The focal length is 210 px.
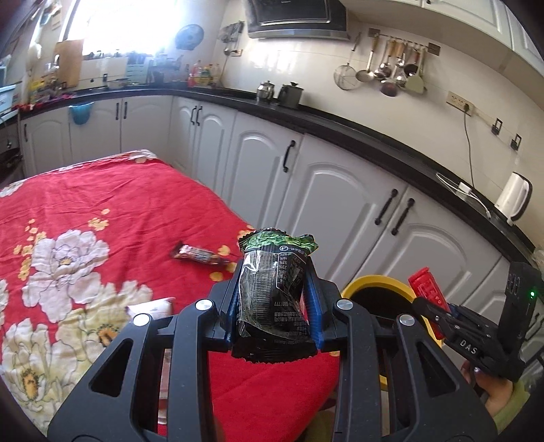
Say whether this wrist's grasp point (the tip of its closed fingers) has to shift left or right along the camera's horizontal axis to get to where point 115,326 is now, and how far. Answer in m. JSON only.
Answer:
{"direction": "left", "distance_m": 0.168}

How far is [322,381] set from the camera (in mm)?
173

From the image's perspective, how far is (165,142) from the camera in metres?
1.451

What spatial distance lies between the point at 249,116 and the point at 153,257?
0.772m

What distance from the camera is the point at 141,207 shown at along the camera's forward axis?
331 mm

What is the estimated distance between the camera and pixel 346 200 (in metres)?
0.650

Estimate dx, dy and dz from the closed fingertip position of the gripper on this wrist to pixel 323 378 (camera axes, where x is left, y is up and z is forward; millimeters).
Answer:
(-58, -146, 46)

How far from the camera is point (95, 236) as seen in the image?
0.783 ft

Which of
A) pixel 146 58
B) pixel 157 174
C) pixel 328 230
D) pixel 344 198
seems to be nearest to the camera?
pixel 157 174

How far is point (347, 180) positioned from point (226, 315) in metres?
0.630

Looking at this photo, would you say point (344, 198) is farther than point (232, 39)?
No

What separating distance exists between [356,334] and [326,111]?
4.336 feet

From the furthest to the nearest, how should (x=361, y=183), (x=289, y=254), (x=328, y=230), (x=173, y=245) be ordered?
(x=328, y=230), (x=361, y=183), (x=173, y=245), (x=289, y=254)

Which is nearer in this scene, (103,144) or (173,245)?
(173,245)

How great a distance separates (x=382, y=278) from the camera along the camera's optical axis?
418 millimetres

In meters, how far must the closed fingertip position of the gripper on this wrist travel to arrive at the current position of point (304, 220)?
0.672

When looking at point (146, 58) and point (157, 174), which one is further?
point (146, 58)

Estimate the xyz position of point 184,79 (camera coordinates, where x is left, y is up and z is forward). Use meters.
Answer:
(0.826, 1.293, 1.538)

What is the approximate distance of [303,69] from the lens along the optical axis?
1139 millimetres

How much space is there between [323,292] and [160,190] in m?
0.399

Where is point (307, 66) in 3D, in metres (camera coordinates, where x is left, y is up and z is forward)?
(-0.239, 0.991, 1.111)

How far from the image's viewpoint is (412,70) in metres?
0.673

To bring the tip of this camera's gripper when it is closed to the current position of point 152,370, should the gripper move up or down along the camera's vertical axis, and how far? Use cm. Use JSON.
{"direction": "down", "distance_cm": 1.9}

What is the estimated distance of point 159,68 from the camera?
4.522 ft

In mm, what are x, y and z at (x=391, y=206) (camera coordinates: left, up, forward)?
(-353, 28, 548)

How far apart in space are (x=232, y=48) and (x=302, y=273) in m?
2.150

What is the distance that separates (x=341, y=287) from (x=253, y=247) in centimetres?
74.2
